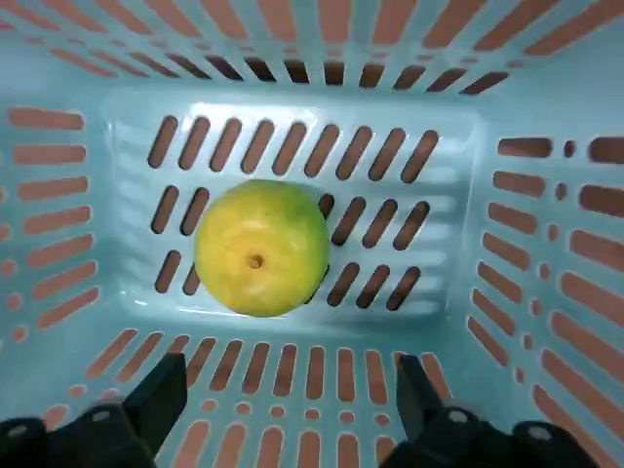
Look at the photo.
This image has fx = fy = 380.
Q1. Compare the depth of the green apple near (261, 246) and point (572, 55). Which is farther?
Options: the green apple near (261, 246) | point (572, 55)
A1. the green apple near (261, 246)

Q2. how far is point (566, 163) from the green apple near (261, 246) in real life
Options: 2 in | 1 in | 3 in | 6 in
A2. 6 in

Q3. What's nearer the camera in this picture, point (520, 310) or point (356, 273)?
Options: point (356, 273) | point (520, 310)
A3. point (520, 310)

